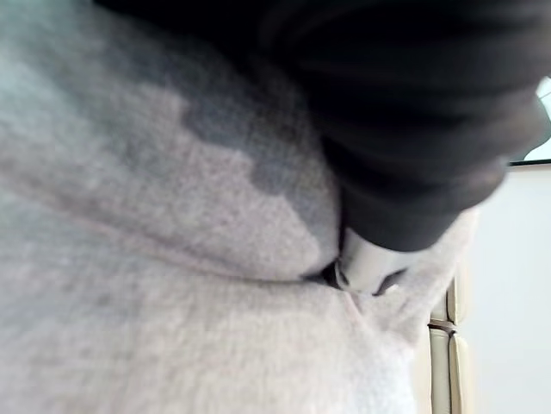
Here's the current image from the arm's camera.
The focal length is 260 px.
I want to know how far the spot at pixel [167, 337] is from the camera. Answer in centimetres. Its depth is about 6.7 cm.
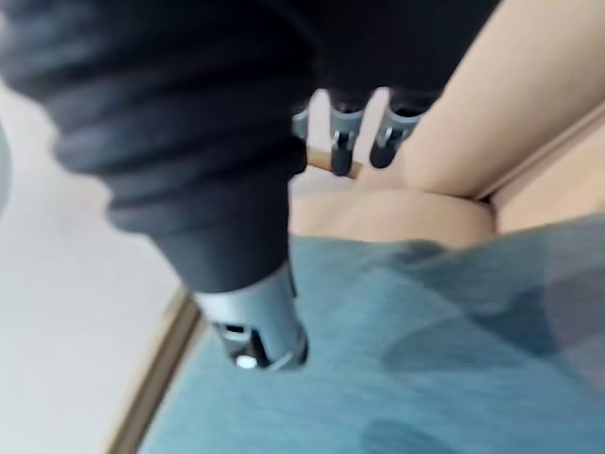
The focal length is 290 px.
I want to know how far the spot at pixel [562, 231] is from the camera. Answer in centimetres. Its depth is about 20.9 cm.
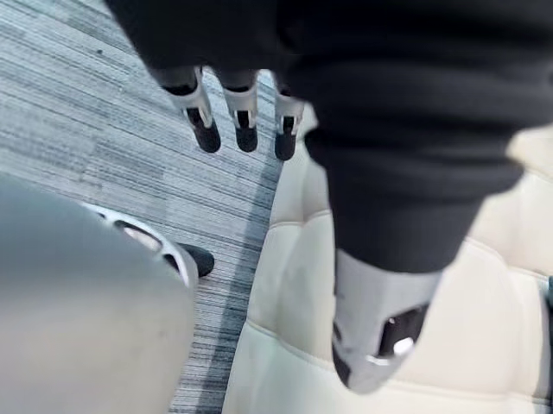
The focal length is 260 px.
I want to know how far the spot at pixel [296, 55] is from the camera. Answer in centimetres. Its depth is about 5.6 cm.
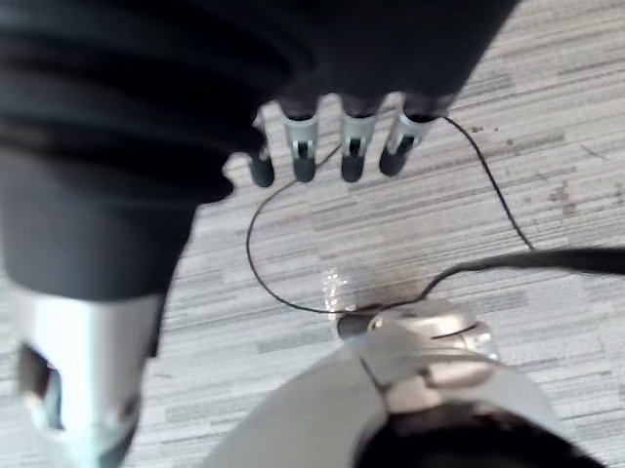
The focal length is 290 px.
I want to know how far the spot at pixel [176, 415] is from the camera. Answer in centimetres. Its depth is about 62.0 cm.
